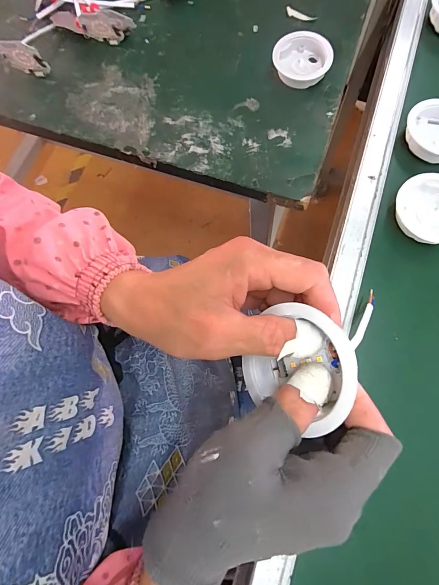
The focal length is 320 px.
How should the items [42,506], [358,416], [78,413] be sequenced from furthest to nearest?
1. [78,413]
2. [42,506]
3. [358,416]

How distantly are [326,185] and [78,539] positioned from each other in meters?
1.053

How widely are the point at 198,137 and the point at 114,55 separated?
176 millimetres

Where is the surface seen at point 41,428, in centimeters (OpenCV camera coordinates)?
(-10.6, 8.1, 22.2)

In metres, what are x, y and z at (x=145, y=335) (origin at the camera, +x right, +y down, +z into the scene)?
(-0.040, 0.023, 0.196)

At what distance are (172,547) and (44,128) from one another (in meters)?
0.447

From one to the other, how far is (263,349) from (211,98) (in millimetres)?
352

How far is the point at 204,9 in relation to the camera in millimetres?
425

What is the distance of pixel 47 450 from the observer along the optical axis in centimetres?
22.3

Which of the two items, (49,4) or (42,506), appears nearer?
(42,506)

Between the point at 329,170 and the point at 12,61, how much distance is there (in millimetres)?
836

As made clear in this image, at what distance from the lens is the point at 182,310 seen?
18.3cm

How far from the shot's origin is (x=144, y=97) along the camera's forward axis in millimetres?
399

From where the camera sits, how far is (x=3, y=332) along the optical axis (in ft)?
0.661

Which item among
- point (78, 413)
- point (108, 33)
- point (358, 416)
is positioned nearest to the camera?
point (358, 416)

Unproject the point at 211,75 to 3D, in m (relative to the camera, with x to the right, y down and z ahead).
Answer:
(-0.008, -0.288, 0.402)

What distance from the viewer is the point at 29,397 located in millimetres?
213

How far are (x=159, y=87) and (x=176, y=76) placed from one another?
28 mm

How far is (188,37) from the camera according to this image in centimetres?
41.7

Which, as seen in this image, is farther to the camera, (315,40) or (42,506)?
(315,40)

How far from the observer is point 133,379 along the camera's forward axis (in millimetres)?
347

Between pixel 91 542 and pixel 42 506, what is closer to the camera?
pixel 42 506

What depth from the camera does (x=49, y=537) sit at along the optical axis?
0.217 metres
